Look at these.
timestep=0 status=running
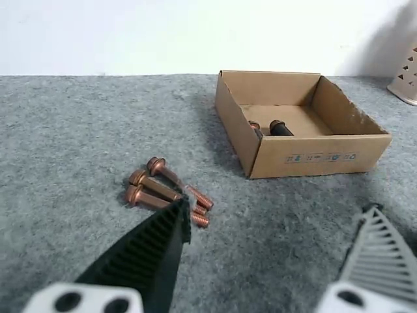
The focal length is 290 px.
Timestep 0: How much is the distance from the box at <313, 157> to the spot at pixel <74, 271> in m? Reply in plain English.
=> The distance from the box at <313, 157> to the spot at pixel <74, 271> is 0.235 m.
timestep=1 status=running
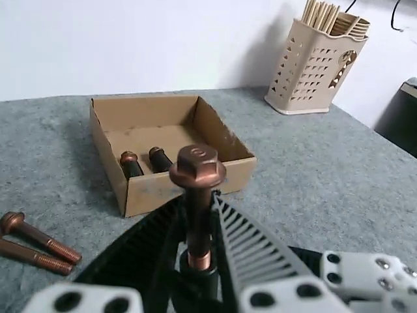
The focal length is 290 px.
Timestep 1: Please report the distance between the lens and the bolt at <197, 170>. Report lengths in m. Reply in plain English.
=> From where the picture was taken, the bolt at <197, 170> is about 0.108 m away.
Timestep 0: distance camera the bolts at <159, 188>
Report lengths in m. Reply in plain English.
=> The bolts at <159, 188> lie at roughly 0.267 m from the camera.
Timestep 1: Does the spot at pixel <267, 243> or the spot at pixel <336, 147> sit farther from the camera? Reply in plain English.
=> From the camera's viewpoint, the farther of the spot at pixel <267, 243> and the spot at pixel <336, 147> is the spot at pixel <336, 147>.
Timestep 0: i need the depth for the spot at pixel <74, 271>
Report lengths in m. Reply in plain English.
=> Along the camera's viewing axis, the spot at pixel <74, 271> is 0.206 m out.
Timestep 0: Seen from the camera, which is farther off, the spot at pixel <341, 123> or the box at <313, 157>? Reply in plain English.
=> Comparing the spot at pixel <341, 123> with the box at <313, 157>, the object at greater depth is the spot at pixel <341, 123>.
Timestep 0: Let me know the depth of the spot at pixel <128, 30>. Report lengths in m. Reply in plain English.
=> The z-distance from the camera to the spot at pixel <128, 30> is 0.426 m.
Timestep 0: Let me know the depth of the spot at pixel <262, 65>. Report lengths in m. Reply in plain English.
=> The distance between the camera and the spot at pixel <262, 65> comes out to 0.525 m.
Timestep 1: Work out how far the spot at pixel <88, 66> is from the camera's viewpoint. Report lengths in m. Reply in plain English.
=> Looking through the camera, the spot at pixel <88, 66> is about 0.449 m away.
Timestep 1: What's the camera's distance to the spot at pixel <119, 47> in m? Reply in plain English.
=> The spot at pixel <119, 47> lies at roughly 0.457 m from the camera.
